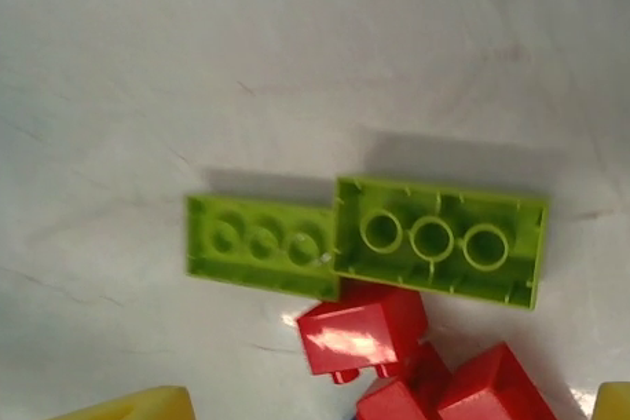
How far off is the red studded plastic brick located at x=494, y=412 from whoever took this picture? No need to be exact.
15 centimetres
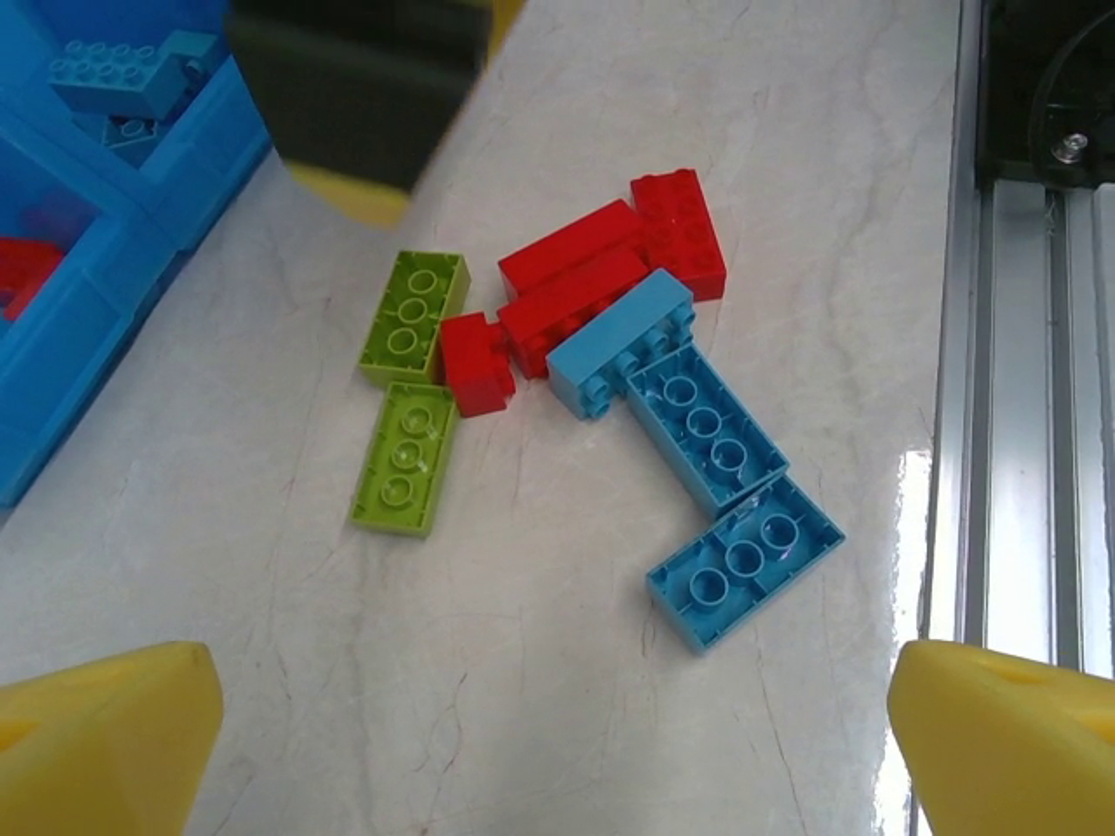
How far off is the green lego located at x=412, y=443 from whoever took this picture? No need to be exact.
28 centimetres
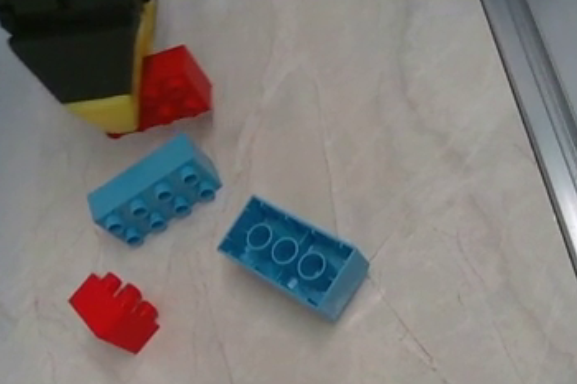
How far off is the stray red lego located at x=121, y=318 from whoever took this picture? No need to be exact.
31 centimetres
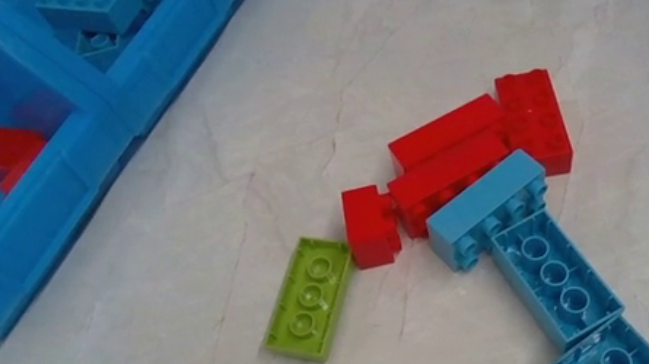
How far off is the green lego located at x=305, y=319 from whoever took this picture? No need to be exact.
29 centimetres
